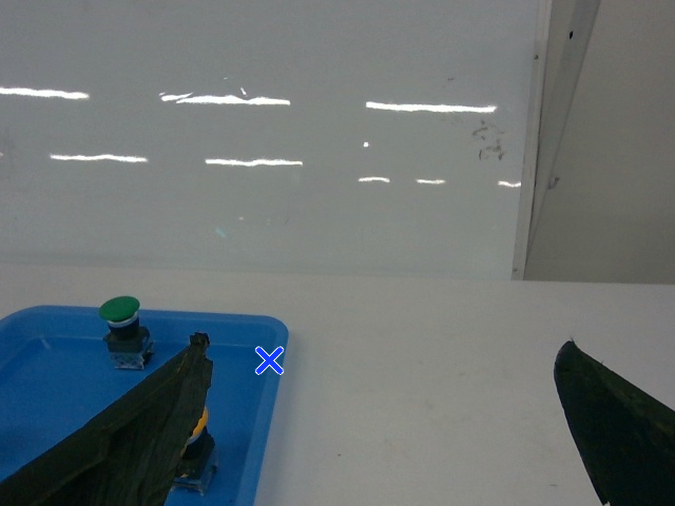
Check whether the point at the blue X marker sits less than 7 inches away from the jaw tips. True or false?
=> False.
